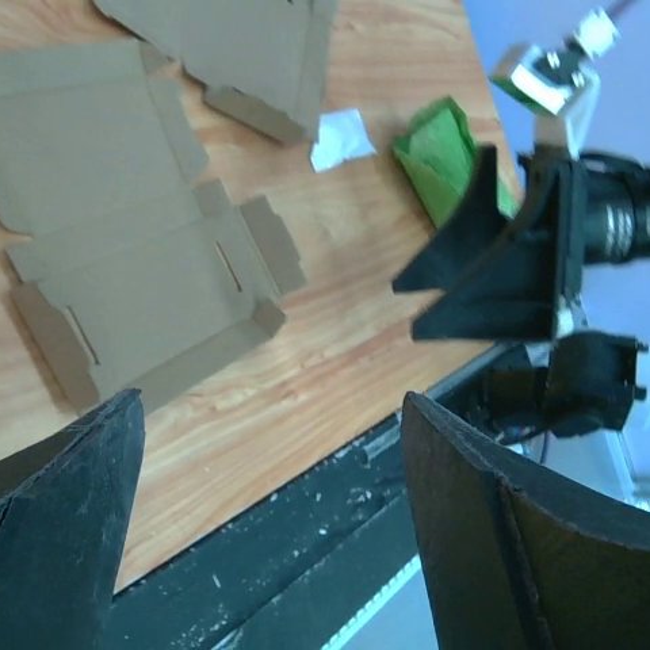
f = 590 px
How long is a straight line from the fingertips to the small white scrap at [343, 142]? -> Around 44.8 cm.
